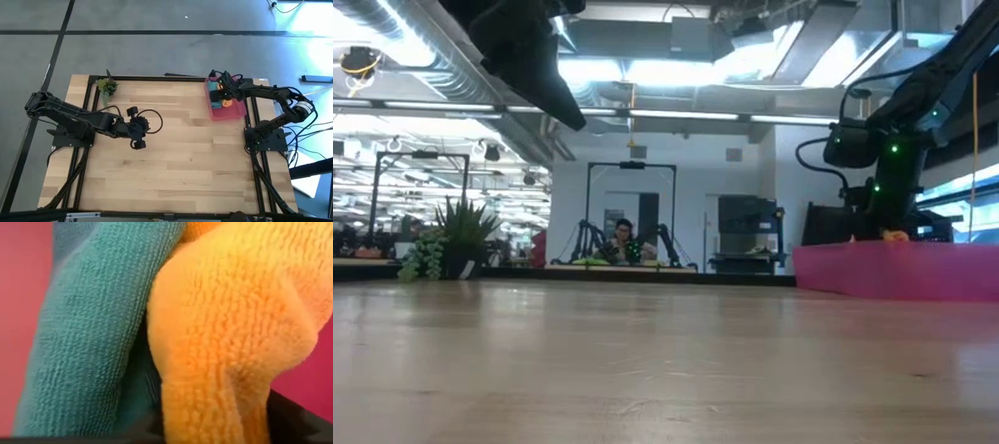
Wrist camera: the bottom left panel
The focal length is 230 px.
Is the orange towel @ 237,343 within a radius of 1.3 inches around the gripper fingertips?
No.
